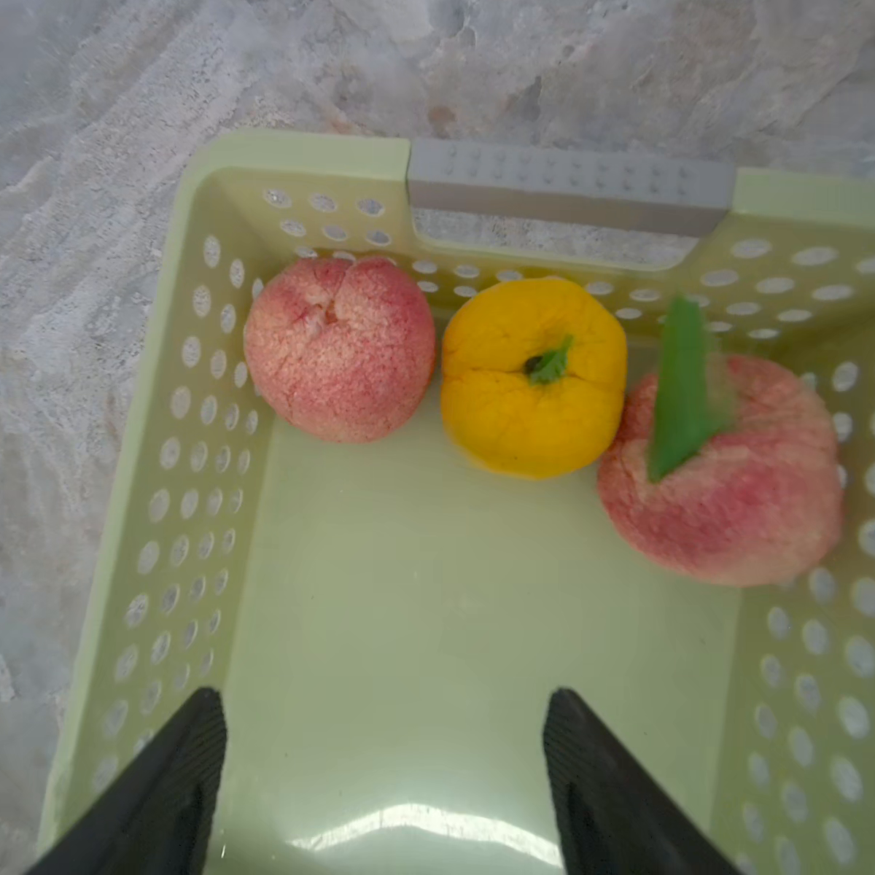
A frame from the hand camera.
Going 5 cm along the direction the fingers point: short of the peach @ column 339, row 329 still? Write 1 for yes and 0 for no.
1
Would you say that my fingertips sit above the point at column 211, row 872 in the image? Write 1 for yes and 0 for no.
1.
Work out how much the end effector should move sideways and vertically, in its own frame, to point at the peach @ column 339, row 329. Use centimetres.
1.7 cm left, 4.5 cm up.
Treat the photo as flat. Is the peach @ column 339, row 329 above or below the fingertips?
Above.
